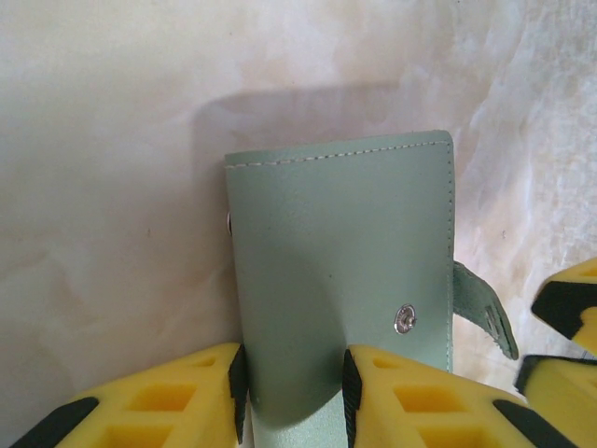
How much approach distance remains between the fingertips and the grey-green folding card holder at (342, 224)? Tell me briefly.
Close to 1 cm.
What lateral and vertical jog brings the TCP onto the line toward the grey-green folding card holder? Answer in a sentence.
Shift 1 cm to the right and 3 cm up.
